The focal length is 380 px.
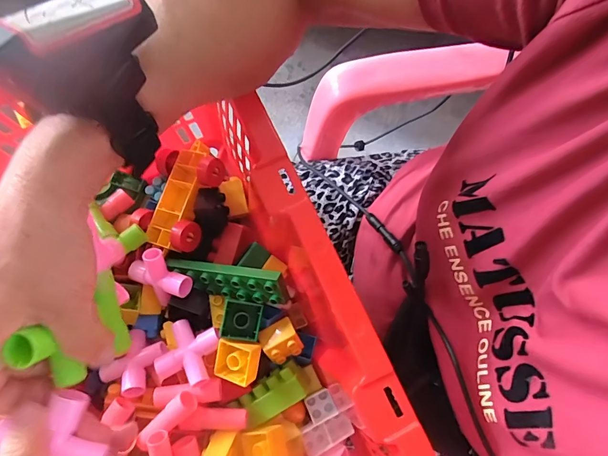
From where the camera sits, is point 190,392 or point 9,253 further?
point 190,392

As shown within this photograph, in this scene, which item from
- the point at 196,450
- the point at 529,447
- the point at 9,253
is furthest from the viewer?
the point at 196,450

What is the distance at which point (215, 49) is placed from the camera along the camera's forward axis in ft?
0.707

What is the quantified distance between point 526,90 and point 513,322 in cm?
14.5

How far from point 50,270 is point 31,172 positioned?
4.9 centimetres

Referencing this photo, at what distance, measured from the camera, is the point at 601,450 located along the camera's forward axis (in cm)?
18.6

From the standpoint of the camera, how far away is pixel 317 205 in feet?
1.556

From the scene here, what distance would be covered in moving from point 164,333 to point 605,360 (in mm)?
328

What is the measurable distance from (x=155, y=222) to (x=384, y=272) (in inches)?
9.30

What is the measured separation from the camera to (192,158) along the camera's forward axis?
0.364m

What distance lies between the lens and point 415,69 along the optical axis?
0.386 meters

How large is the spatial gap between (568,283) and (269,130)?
0.202m

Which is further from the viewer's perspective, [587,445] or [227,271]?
[227,271]

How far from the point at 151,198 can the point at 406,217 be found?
0.877 feet

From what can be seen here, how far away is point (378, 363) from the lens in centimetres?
23.1

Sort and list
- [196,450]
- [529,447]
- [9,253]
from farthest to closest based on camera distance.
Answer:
[196,450] > [529,447] > [9,253]

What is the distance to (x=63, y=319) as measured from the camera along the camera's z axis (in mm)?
196

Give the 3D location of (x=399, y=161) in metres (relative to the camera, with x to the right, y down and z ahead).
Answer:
(0.121, -0.085, 0.480)

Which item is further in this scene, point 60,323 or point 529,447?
point 529,447

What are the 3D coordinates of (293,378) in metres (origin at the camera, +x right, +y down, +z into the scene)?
(-0.009, 0.131, 0.330)

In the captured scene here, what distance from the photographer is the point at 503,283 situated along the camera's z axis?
0.832 feet

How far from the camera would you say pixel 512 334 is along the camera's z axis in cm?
24.2

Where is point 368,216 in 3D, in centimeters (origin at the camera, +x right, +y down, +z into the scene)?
(7.0, -1.2, 40.5)
